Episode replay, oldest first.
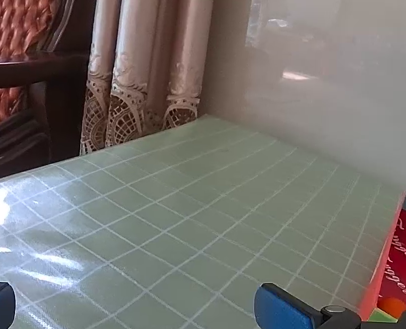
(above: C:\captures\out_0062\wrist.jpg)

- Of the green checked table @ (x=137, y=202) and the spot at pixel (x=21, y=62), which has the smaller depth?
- the green checked table @ (x=137, y=202)
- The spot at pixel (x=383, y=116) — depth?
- 21.7 inches
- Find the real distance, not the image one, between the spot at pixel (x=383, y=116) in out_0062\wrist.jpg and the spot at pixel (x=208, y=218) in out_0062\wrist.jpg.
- 15.1 inches
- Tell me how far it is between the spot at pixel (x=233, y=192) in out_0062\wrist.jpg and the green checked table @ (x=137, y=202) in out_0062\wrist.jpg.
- 4.3 inches
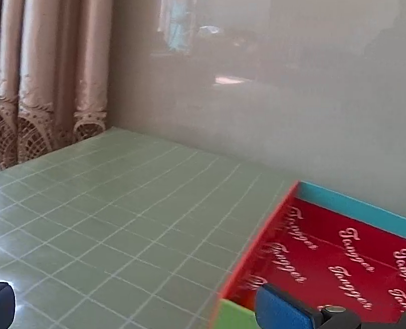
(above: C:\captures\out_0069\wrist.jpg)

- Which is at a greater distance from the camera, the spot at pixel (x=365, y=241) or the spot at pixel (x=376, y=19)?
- the spot at pixel (x=376, y=19)
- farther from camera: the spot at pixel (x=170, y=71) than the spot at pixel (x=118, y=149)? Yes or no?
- yes
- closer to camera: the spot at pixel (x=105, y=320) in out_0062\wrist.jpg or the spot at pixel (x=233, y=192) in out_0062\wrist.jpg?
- the spot at pixel (x=105, y=320) in out_0062\wrist.jpg
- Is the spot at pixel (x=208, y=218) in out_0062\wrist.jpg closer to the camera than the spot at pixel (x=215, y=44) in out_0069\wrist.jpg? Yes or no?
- yes
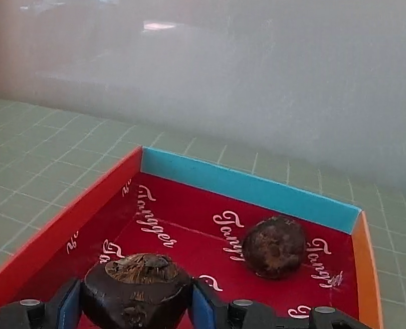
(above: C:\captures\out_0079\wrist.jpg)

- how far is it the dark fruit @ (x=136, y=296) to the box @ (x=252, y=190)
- 5.9 inches
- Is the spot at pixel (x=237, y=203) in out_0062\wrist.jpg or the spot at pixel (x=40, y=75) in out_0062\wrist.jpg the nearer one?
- the spot at pixel (x=237, y=203) in out_0062\wrist.jpg
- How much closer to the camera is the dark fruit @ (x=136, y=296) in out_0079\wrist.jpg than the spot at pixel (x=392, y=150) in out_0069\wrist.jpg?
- 16.5 inches
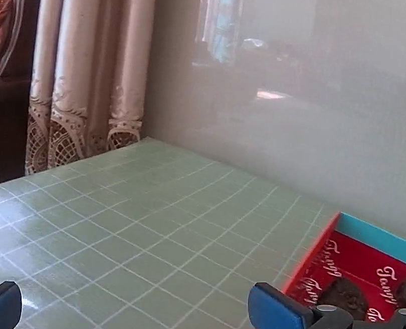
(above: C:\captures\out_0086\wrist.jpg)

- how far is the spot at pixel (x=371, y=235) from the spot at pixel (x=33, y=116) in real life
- 21.9 inches
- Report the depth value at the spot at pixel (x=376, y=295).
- 12.6 inches
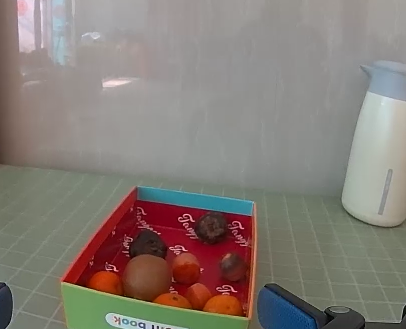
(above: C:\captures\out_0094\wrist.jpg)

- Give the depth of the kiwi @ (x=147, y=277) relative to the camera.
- 13.2 inches
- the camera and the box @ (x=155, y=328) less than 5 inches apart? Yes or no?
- no
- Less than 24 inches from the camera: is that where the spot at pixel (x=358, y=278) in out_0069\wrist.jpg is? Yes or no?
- yes
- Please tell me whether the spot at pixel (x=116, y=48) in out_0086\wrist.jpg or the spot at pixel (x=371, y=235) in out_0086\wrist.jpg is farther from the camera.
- the spot at pixel (x=116, y=48) in out_0086\wrist.jpg
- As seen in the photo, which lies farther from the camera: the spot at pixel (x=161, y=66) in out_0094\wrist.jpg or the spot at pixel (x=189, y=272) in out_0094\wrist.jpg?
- the spot at pixel (x=161, y=66) in out_0094\wrist.jpg
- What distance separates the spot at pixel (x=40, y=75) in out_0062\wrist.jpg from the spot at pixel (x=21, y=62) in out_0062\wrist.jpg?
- 2.1 inches
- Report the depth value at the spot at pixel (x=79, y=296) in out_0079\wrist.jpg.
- 4.7 inches
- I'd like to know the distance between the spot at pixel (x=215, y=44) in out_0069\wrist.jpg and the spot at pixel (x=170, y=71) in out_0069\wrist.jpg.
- 3.9 inches
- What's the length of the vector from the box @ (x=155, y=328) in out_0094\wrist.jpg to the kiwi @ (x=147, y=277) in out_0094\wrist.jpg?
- 2.4 inches
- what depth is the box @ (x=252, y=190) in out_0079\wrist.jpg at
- 10.0 inches
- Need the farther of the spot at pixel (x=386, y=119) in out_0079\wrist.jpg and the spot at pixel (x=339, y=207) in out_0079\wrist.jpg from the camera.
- the spot at pixel (x=386, y=119) in out_0079\wrist.jpg
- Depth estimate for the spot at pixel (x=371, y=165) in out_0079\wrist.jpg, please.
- 17.3 inches
